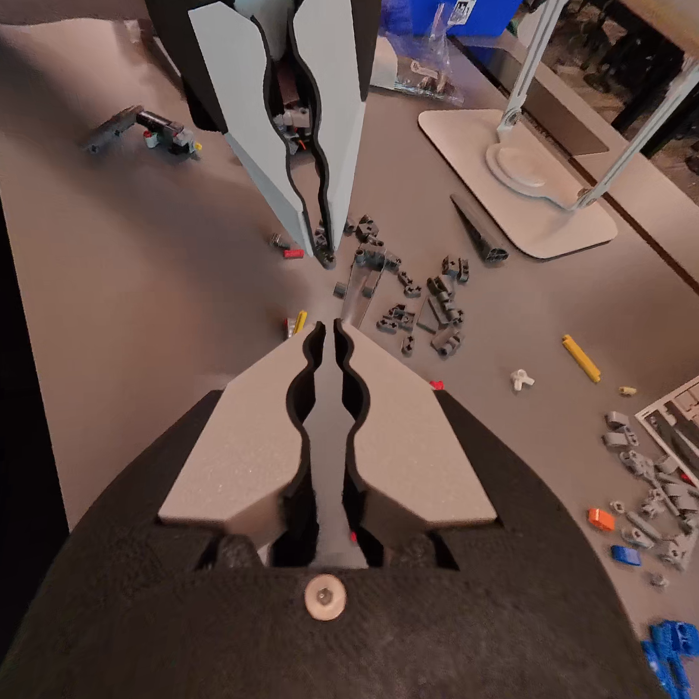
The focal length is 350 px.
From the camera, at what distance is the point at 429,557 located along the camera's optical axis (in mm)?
57

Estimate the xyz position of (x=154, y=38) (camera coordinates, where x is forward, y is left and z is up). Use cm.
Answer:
(31.3, 17.8, 28.2)

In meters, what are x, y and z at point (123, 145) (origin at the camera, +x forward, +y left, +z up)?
(0.265, 0.177, 0.159)

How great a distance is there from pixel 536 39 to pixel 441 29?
0.147 metres

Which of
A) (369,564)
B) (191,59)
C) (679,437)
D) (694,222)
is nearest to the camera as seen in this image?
(191,59)

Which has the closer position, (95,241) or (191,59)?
(191,59)

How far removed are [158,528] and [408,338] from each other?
21.4cm

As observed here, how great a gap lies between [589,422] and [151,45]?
51.6cm

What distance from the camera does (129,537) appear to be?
0.057 metres

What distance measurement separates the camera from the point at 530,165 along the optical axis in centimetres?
40.9

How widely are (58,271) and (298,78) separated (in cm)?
17.7

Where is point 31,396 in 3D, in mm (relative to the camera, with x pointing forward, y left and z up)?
(284, 277, -41)

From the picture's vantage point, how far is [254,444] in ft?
0.250

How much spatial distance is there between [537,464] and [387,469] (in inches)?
8.26

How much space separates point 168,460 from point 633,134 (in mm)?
3654

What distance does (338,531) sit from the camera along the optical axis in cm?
18.2

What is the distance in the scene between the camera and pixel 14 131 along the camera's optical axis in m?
0.241

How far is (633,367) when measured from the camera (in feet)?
1.031

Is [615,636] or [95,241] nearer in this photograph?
[615,636]

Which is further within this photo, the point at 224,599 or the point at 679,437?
the point at 679,437

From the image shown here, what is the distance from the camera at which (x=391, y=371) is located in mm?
103

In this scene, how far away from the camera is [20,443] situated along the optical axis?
0.270 m

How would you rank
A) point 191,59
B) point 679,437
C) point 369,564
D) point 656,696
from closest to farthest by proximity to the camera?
1. point 656,696
2. point 191,59
3. point 369,564
4. point 679,437
